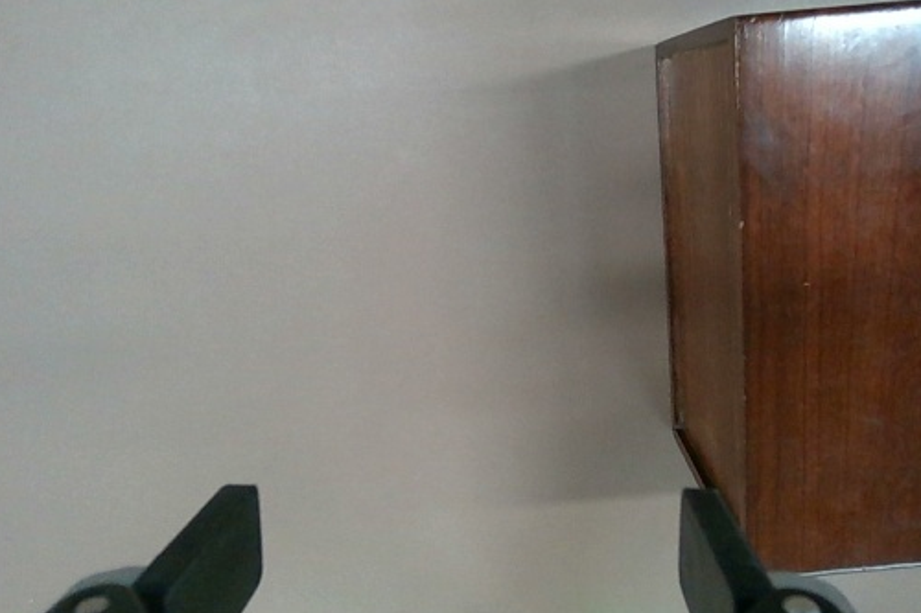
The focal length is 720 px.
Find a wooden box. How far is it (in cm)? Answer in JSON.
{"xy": [883, 166], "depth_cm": 39.3}
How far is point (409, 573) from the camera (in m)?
0.686
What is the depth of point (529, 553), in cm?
68.2
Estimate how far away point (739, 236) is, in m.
0.404
